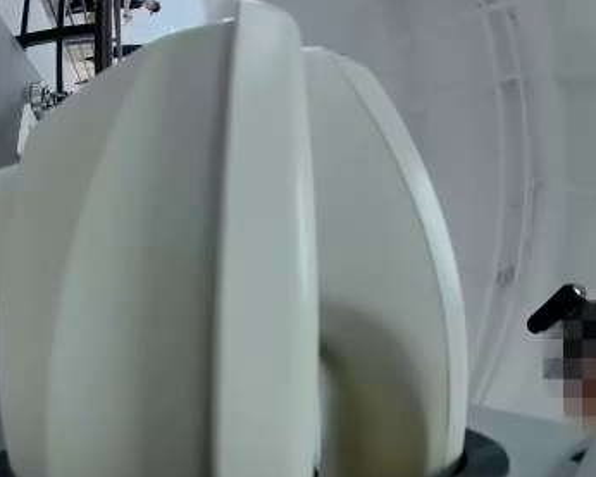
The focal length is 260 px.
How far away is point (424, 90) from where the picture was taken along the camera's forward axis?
244.8 cm

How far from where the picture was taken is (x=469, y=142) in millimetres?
2194

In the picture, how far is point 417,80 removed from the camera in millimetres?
2483

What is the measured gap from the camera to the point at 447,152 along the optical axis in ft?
7.848

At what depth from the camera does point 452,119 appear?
2283mm

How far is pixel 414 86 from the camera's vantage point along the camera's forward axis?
2535 mm
